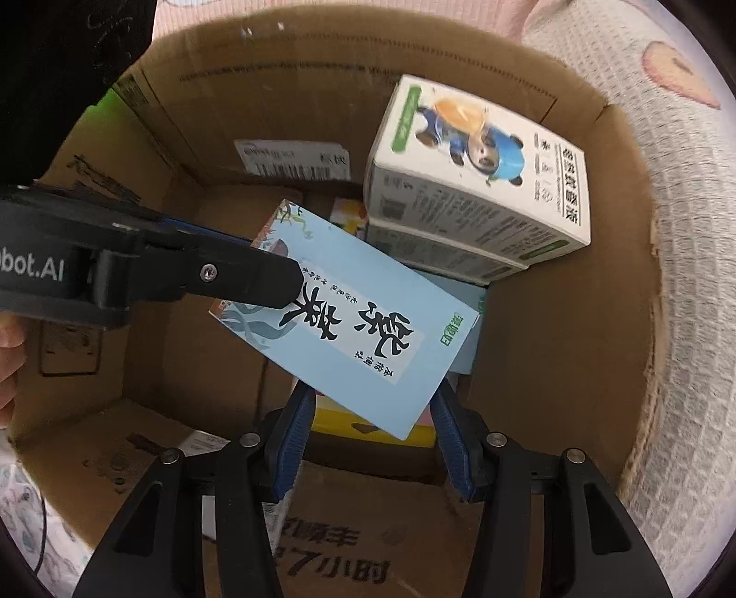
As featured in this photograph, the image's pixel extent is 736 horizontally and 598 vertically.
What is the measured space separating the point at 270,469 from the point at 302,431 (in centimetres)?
2.4

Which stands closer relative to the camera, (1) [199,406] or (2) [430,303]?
(2) [430,303]

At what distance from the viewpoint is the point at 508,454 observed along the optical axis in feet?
0.217

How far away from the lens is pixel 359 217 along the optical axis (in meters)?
0.234

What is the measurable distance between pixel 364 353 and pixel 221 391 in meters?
0.174

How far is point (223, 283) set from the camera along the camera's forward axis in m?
0.074

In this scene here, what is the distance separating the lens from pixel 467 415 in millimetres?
87

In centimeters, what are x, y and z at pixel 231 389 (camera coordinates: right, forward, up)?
(-11.4, 20.9, -6.8)

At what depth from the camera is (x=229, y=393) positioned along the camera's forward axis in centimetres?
20.8

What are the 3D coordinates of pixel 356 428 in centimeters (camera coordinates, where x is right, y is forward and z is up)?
(-0.9, 21.6, -9.8)

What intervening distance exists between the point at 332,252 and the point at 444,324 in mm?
47

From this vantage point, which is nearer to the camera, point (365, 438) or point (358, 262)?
point (358, 262)

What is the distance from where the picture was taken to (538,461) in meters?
0.066

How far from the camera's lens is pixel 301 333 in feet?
0.315

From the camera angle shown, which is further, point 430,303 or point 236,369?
point 236,369

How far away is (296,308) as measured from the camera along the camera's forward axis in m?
0.097

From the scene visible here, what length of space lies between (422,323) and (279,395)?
16.1 centimetres

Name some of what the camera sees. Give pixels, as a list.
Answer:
- yellow box (368, 428)
- open cardboard carton (552, 322)
